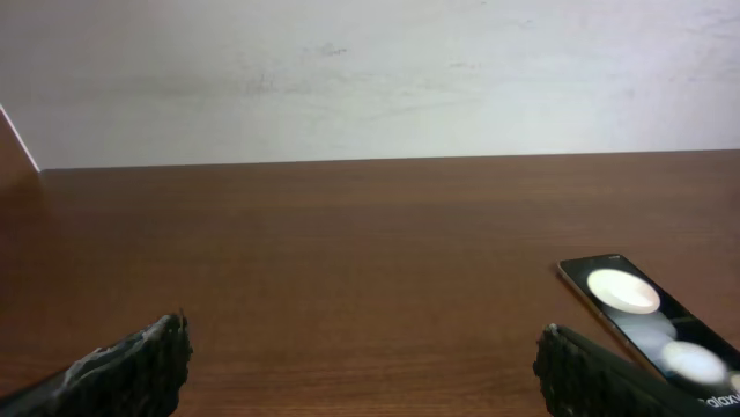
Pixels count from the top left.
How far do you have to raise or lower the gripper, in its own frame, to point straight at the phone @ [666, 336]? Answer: Down by 14.5 centimetres.
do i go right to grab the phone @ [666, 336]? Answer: Yes.
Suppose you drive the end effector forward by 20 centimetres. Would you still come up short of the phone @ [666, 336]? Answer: No.
